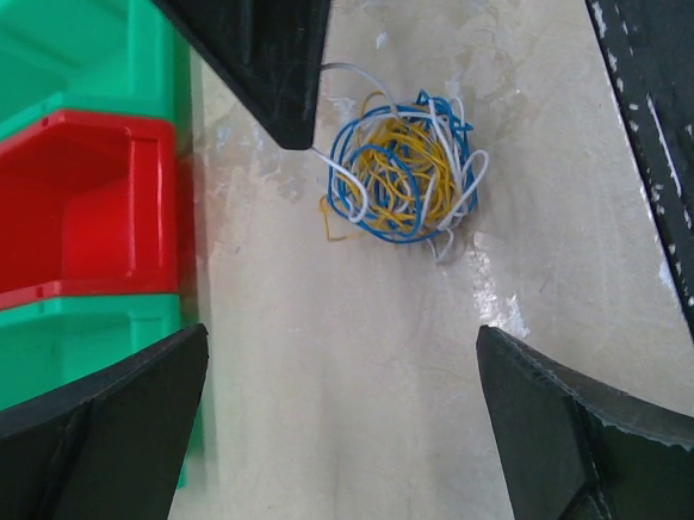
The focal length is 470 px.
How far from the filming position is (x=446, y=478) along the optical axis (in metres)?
0.230

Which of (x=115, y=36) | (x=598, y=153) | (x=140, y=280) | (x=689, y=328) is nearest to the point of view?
(x=689, y=328)

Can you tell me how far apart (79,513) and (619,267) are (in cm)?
21.3

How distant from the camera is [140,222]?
1.006ft

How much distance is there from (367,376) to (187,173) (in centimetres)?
20.6

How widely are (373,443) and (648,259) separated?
0.538 feet

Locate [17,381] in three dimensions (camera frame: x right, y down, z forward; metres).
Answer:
(-0.255, 0.094, 0.365)

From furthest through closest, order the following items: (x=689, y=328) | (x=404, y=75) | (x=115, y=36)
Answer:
(x=115, y=36)
(x=404, y=75)
(x=689, y=328)

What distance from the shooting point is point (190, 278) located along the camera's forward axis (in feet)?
1.105

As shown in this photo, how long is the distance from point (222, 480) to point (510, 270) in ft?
0.736

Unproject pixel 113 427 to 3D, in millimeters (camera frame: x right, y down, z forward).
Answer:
(-47, 34, 95)

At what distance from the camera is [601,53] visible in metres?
0.218

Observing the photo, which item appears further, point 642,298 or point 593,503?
point 642,298

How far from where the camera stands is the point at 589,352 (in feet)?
0.673

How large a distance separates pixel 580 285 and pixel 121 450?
0.638 ft

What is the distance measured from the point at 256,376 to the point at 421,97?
0.194 meters

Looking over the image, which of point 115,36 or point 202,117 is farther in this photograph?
point 115,36

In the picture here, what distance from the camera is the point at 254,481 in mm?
288

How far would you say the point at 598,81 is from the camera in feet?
0.715

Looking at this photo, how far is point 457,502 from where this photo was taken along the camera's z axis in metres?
0.225

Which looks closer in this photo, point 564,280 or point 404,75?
point 564,280

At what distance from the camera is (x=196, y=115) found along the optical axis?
355mm

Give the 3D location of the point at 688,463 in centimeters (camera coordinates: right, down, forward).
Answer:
(4.0, 2.4, 5.2)
